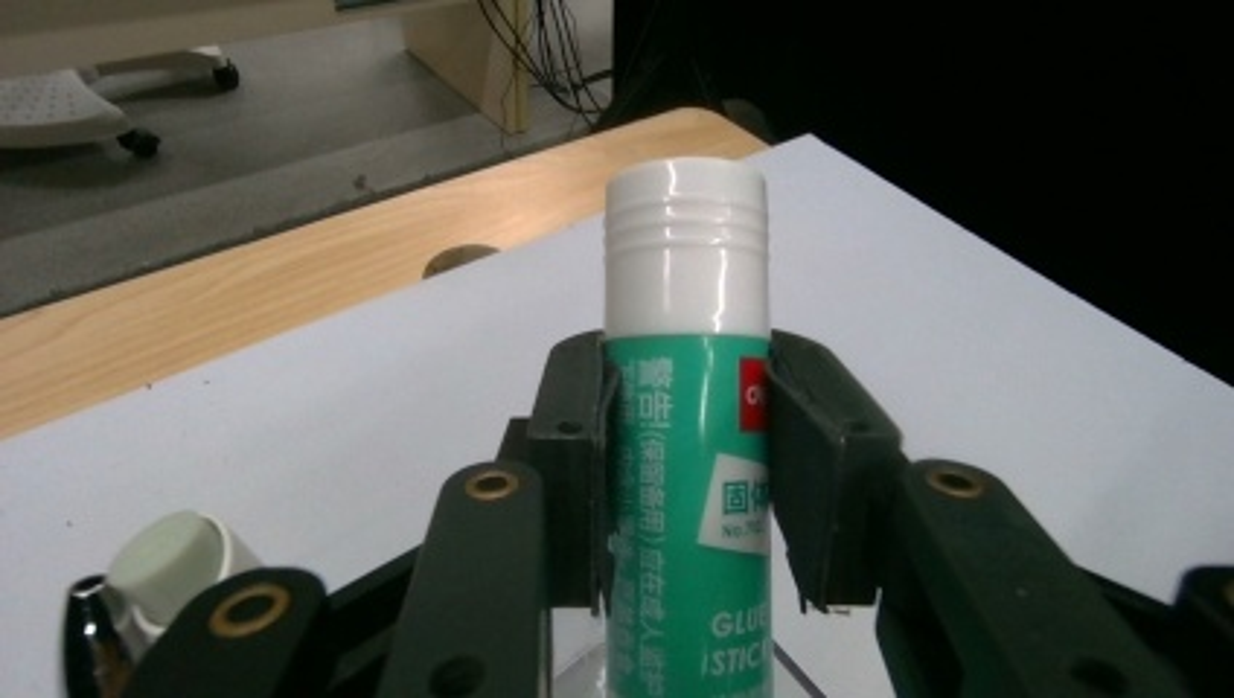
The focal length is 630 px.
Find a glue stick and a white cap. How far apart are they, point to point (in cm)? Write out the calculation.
Glue stick: pixel (688, 327), depth ~ 7.8 cm
White cap: pixel (688, 202), depth ~ 8.0 cm
Difference in the image plane ~ 1.6 cm
Depth difference = 8.0 - 7.8 = 0.2 cm
Straight-line distance = sqrt(difference in the image plane**2 + depth difference**2) = sqrt(1.6**2 + 0.2**2) = 1.6 cm
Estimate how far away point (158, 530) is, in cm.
7.5
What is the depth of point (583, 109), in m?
1.600
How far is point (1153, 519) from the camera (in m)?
0.247
